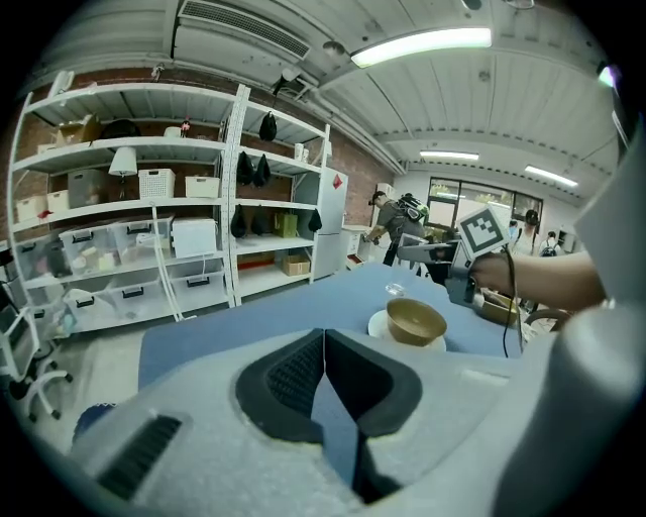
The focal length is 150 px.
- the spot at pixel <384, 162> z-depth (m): 3.48
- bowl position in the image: <417, 321>
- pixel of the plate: <379, 325>
